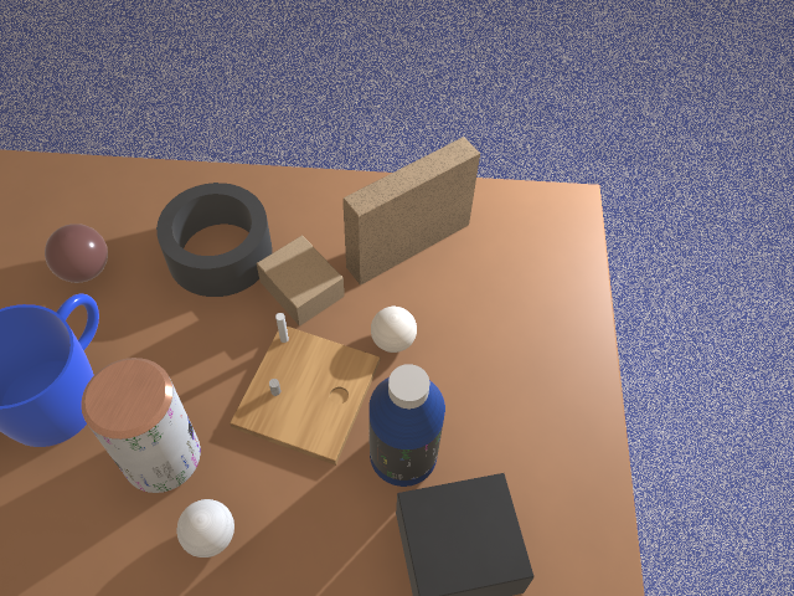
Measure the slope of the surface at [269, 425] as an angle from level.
0 degrees
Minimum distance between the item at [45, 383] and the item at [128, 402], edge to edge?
3.8 centimetres
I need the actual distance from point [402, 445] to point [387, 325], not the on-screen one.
14.4 centimetres
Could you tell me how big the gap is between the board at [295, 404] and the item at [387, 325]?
0.7 centimetres
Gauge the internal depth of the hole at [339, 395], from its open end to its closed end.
0.3 centimetres
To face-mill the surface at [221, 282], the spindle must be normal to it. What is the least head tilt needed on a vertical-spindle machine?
90 degrees
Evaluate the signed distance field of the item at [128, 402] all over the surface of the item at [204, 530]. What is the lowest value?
2.9 centimetres
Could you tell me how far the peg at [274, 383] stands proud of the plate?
1.6 centimetres
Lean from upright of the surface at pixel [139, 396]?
90 degrees
